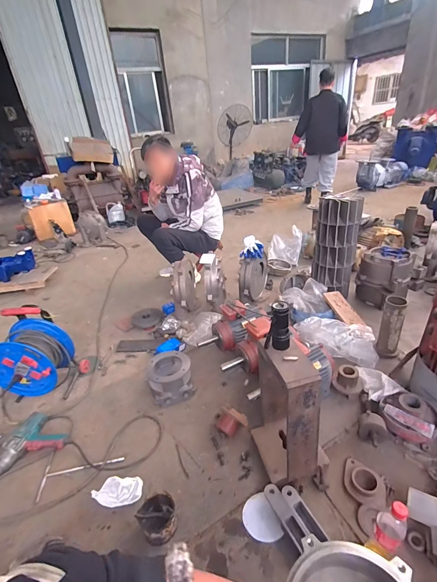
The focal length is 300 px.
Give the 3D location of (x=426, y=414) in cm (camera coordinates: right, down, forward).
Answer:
(69.8, 41.5, 100.6)

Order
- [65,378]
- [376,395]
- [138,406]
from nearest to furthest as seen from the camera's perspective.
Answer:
[376,395], [138,406], [65,378]

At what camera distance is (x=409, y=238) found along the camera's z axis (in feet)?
7.642

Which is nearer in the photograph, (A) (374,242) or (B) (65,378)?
(B) (65,378)

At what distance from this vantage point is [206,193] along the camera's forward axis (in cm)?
195.7

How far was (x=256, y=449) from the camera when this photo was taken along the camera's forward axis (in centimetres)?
105.3

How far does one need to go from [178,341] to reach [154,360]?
252 mm

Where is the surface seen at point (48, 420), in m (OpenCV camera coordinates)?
(-0.681, 0.521, 1.206)

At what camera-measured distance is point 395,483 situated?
0.919 m

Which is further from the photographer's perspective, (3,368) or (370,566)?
(3,368)

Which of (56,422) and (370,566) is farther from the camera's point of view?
(56,422)

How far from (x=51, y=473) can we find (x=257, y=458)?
71.4 cm

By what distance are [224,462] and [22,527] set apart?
0.626 meters

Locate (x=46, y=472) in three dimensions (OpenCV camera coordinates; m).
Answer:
(-0.594, 0.626, 1.037)

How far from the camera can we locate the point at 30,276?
233.5 cm

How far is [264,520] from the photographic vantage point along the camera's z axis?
867 mm

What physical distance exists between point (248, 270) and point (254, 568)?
1241 mm

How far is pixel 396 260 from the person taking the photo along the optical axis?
1613mm

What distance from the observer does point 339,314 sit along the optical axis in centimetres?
158.1

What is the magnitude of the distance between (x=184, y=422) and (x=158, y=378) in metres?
0.200

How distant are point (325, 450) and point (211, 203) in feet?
5.079

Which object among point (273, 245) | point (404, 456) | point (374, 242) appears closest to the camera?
point (404, 456)

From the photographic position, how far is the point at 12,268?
7.494ft
